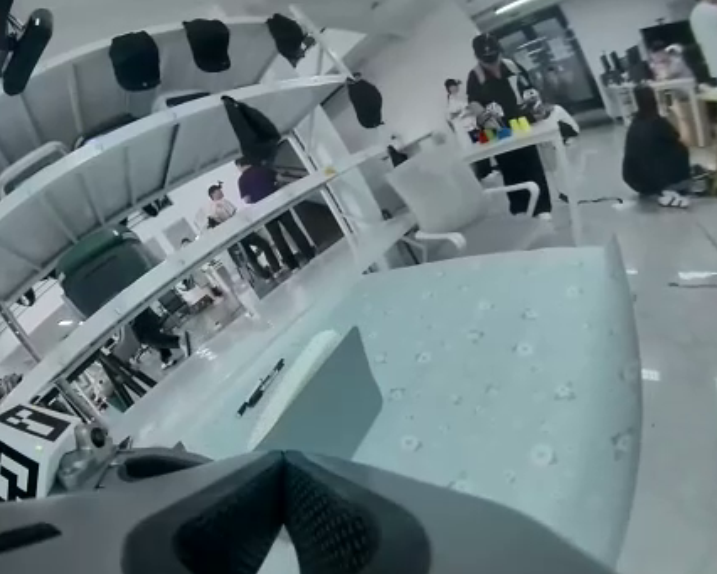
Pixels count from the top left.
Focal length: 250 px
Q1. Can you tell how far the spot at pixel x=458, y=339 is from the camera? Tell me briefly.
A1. Its depth is about 40.6 cm.

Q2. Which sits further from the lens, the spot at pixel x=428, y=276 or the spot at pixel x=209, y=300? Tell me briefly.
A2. The spot at pixel x=209, y=300 is the farther one.

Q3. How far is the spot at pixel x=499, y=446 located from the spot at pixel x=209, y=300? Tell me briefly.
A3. I get 499.6 cm.

